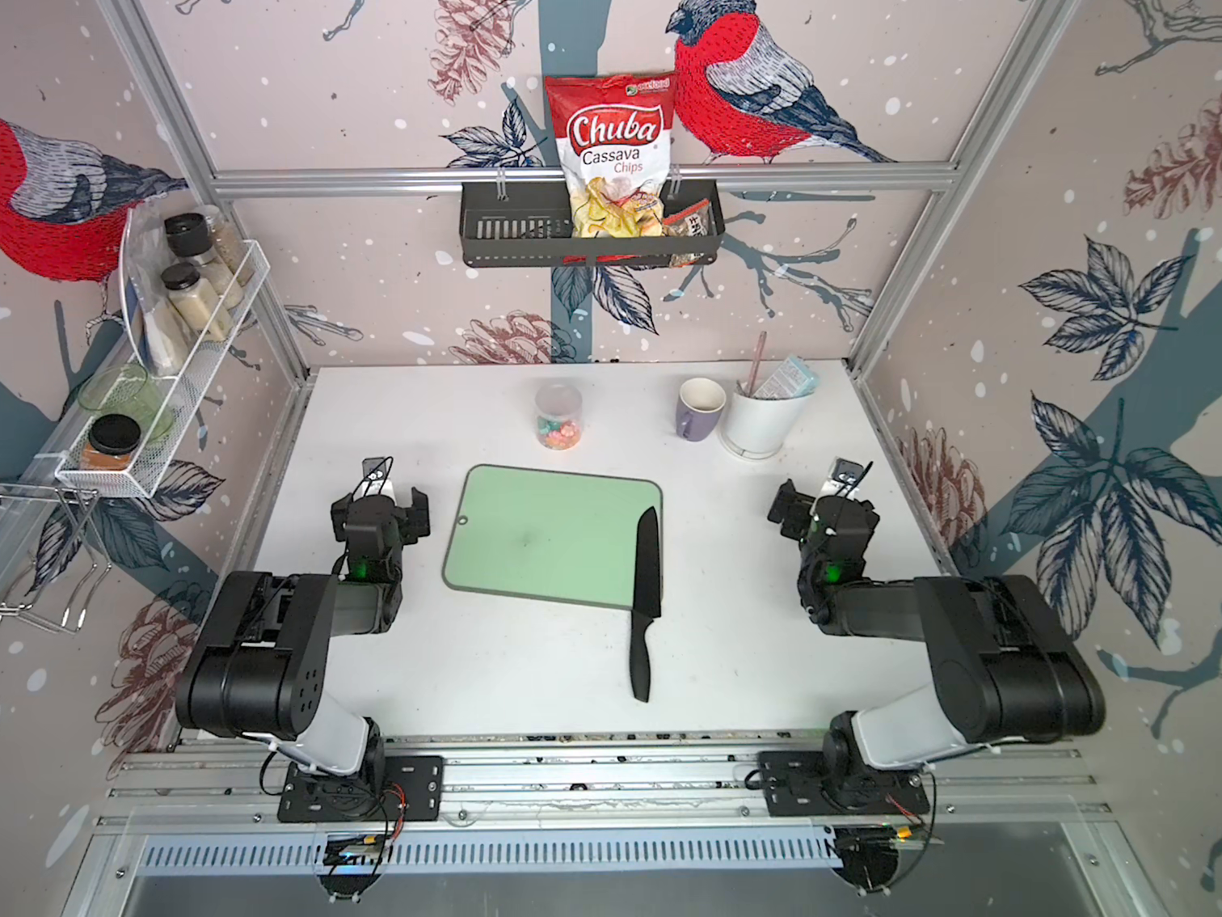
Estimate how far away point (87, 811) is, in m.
0.716
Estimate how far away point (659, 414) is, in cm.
114.8
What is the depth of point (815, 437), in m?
1.105
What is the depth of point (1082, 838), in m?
0.712
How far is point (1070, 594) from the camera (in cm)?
77.5
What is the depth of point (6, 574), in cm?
57.0
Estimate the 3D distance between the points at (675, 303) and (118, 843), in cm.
117.6
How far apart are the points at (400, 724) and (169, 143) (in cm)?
90.2
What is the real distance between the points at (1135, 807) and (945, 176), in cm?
89.7
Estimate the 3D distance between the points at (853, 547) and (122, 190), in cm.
105.5
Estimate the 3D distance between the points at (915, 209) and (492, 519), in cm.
91.6
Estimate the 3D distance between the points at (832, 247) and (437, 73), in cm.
75.6
